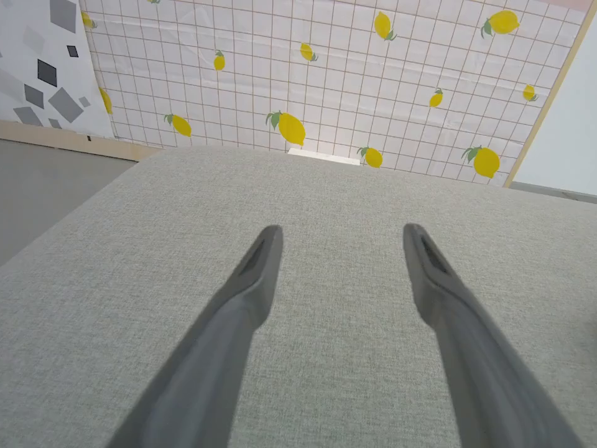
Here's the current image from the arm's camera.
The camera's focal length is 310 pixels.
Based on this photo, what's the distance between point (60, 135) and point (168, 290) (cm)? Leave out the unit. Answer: 115.9
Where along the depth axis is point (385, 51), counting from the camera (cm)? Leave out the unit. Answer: 74.3
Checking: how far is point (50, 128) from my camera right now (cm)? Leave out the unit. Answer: 107.4
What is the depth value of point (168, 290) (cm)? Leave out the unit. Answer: 23.5
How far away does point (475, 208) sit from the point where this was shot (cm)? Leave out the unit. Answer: 33.8
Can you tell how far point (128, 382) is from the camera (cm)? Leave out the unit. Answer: 18.2
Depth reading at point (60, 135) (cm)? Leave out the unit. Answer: 108.3
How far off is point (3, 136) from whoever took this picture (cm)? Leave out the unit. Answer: 113.2
